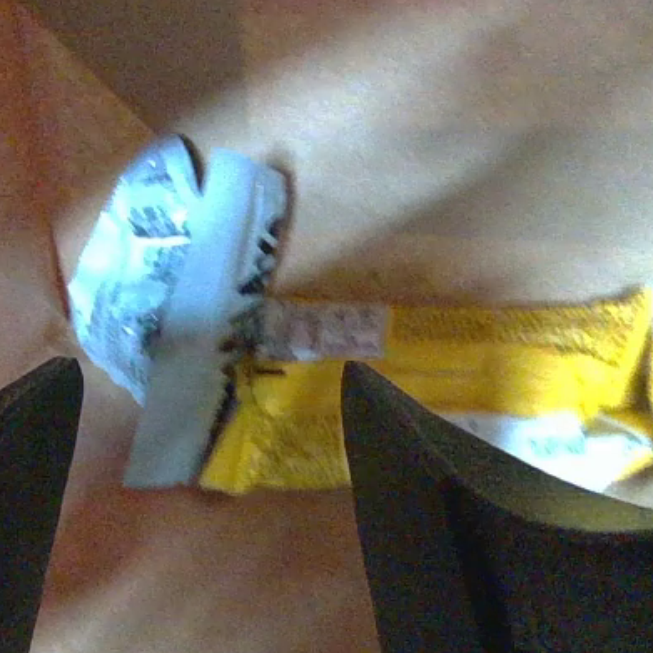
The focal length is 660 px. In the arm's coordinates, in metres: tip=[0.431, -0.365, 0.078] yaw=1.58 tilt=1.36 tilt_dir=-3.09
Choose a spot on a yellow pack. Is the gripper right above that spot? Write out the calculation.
Yellow pack: pixel (510, 373)
Where the gripper would land: (273, 441)
Error right in the image ≈ 0.066 m
Error up in the image ≈ 0.012 m
Image right, in the arm's axes = (cos(yaw), sin(yaw)) = (cos(1.58), sin(1.58)) = (-0.009, 1.000)
Image up, in the arm's axes = (-sin(yaw), cos(yaw)) = (-1.000, -0.009)
Move = error right × image right + error up × image up = 0.066 × (-0.009, 1.000) + 0.012 × (-1.000, -0.009) = (-0.013, 0.066) m
Target = tip + move = (0.431, -0.365) + (-0.013, 0.066) = (0.418, -0.299) m
Distance to move = √((-0.013)² + 0.066²) = 0.067 m
Lined up (within 0.02 m)? 0.067 ≥ 0.02, so no
